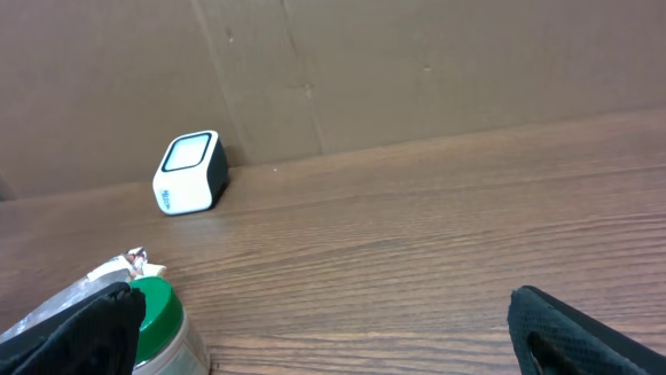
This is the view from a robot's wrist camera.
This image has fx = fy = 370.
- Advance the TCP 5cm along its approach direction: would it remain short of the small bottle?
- Yes.
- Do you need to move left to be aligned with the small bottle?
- Yes.
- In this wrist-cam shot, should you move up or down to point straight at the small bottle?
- Down.
